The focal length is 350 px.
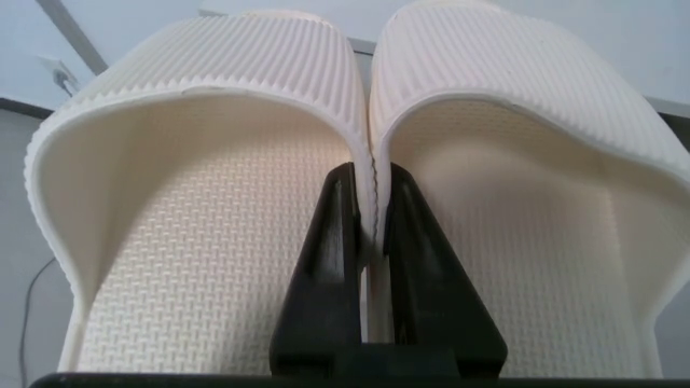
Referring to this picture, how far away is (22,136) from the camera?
922 mm

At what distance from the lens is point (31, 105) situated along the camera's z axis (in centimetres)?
77.9

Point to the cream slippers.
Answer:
(216,248)
